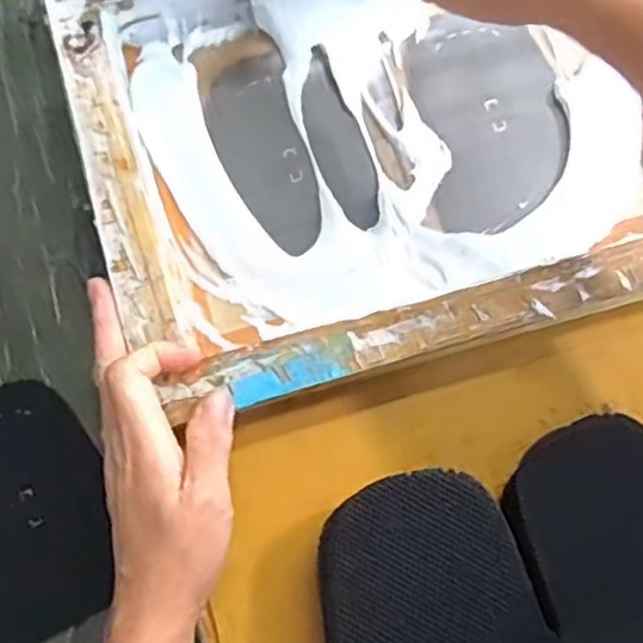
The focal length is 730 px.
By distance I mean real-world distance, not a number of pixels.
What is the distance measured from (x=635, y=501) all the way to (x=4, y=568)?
0.342 m

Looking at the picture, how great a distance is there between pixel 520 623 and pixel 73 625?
0.246 m

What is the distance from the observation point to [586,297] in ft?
1.214

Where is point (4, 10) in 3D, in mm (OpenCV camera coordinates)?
(-216, -214, 520)

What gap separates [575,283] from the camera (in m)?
0.370

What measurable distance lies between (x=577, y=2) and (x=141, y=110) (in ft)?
0.823

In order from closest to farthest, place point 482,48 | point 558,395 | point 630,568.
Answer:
point 630,568, point 558,395, point 482,48

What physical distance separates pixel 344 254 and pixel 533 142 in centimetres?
13.0

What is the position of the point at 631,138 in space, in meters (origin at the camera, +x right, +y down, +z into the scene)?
(0.182, -0.106, 0.417)

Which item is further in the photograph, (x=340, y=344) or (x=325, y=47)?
(x=325, y=47)

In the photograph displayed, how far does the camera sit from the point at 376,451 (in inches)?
15.27

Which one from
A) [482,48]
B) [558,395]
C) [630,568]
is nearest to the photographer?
[630,568]

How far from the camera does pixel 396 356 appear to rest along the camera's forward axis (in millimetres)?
369

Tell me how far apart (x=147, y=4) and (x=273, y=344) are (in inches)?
8.38

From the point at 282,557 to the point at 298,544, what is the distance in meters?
0.011

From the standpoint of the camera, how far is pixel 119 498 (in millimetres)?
346

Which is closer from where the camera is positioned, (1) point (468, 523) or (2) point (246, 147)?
(1) point (468, 523)

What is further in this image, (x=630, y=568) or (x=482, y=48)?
(x=482, y=48)

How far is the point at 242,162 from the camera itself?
42.3cm

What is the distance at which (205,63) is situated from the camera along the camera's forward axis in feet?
1.441

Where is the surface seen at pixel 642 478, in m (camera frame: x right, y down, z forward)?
(0.156, 0.076, 0.343)

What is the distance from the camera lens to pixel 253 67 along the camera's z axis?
43.9 centimetres

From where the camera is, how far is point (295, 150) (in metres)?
0.424
